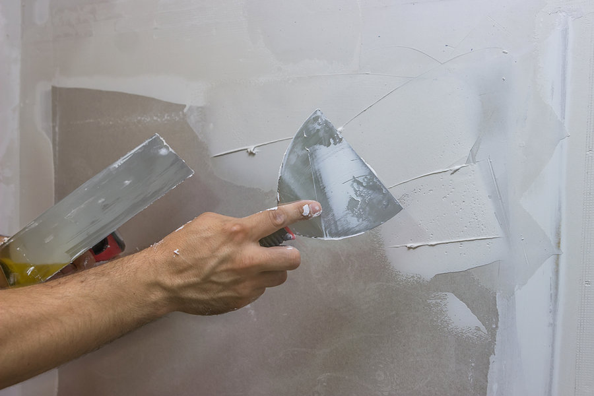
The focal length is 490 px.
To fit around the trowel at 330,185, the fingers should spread 13cm.
